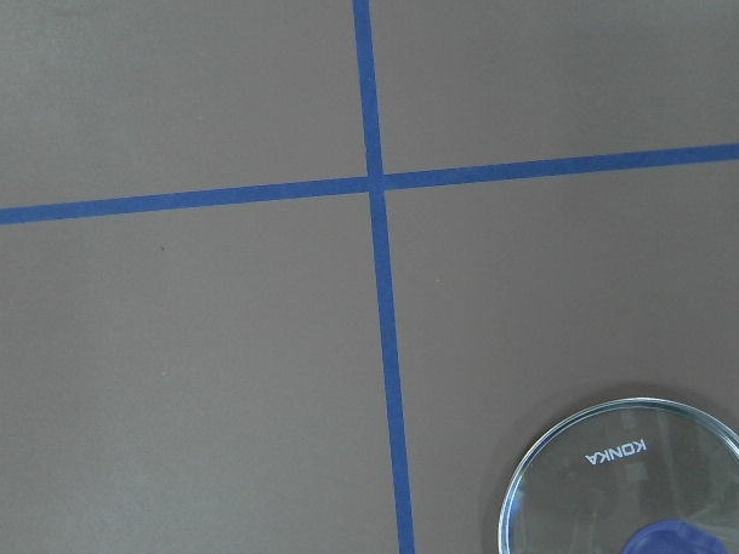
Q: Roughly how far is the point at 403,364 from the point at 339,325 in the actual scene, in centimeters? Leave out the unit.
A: 4.8
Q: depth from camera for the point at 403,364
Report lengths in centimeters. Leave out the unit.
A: 36.0
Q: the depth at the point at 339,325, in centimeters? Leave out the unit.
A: 36.0
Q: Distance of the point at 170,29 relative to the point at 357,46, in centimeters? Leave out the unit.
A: 11.8
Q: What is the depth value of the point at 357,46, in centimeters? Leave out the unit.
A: 35.3
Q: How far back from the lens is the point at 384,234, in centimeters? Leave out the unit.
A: 35.7
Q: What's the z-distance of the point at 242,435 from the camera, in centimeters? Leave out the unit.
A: 36.5
